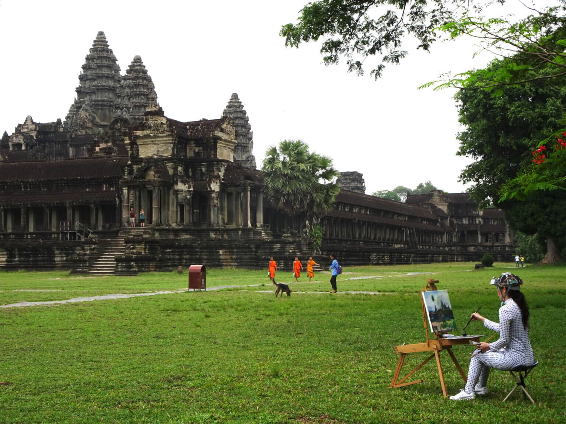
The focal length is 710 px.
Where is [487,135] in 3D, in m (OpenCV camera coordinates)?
(12.70, -4.79, 44.12)

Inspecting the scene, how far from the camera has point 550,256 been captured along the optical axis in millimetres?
46281

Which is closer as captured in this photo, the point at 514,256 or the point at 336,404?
the point at 336,404

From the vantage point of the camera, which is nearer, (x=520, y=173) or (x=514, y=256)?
(x=520, y=173)

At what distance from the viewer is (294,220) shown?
54.5 metres

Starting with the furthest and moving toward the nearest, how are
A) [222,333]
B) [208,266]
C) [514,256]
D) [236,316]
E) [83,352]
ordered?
[514,256]
[208,266]
[236,316]
[222,333]
[83,352]

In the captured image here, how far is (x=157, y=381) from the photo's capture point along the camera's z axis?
9.05m

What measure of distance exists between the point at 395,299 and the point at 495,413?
12463mm

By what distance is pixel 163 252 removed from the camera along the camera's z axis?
132ft

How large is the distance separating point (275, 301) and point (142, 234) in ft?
78.8

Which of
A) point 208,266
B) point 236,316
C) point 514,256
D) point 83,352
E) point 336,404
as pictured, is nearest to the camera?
point 336,404

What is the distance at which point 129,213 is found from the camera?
1722 inches

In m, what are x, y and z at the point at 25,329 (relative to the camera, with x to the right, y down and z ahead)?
(-5.04, 2.30, 13.91)

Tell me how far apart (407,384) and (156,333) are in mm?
6140

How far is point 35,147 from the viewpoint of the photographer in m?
77.2

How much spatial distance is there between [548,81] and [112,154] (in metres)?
42.9

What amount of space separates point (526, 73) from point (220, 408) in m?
10.2

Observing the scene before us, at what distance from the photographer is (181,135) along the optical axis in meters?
45.3

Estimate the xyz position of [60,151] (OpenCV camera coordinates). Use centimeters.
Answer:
(-2438, -666, 7781)

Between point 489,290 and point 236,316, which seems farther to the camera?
point 489,290

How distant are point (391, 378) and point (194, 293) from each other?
1499cm

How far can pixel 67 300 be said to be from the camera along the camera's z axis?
2066cm

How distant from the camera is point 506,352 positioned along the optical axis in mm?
7590
